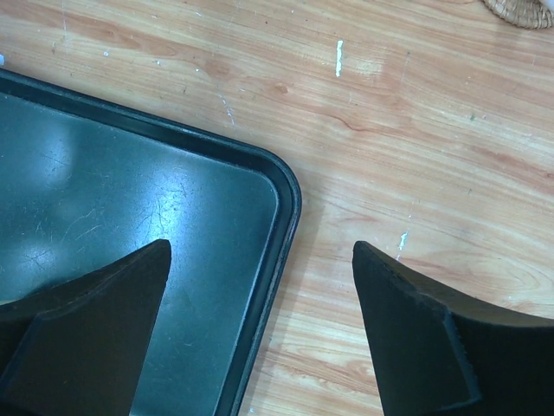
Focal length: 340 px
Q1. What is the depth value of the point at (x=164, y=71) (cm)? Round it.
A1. About 25 centimeters

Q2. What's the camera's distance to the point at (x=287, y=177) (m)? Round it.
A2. About 0.23 meters

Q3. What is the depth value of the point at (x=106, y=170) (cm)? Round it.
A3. About 25 centimeters

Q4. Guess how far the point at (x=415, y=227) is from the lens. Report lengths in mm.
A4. About 250 millimeters

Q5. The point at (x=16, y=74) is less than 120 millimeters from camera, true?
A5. No

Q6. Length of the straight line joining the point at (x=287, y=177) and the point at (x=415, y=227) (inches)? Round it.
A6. About 4 inches

